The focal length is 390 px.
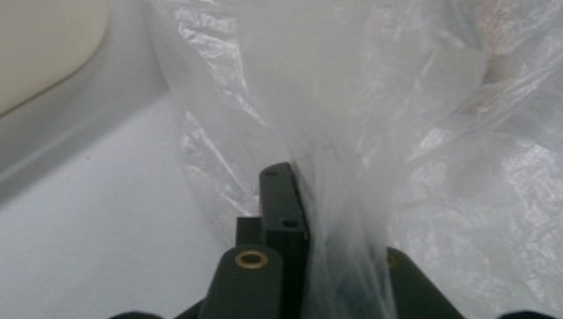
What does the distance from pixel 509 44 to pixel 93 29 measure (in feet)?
0.49

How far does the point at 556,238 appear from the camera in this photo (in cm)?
10.2

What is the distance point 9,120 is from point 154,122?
4.5cm

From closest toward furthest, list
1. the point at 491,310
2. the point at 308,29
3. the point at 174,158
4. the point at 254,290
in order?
1. the point at 254,290
2. the point at 491,310
3. the point at 174,158
4. the point at 308,29

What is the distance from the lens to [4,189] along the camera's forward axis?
4.14 inches

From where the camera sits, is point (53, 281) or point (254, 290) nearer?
point (254, 290)

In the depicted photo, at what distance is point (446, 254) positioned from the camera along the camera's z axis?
96 millimetres

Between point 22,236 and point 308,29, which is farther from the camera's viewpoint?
point 308,29

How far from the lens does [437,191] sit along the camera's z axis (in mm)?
104

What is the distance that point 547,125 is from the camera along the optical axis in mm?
129

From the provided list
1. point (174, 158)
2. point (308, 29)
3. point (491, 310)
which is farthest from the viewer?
point (308, 29)

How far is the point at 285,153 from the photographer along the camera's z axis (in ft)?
0.33

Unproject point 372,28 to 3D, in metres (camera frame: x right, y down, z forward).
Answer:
(0.032, -0.047, 0.146)

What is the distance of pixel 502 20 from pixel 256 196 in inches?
5.26

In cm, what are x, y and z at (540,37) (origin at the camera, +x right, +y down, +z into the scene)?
(10.0, -4.7, 16.2)

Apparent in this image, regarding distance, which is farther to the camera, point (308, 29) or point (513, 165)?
point (308, 29)

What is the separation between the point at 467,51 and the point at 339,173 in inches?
3.18

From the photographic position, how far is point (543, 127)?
0.13m

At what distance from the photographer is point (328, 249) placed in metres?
0.08

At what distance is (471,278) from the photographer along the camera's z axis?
94 millimetres

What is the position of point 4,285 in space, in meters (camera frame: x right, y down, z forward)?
(-0.070, 0.032, 0.093)

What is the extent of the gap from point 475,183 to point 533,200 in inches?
0.59

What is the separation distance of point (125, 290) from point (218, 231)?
0.097ft
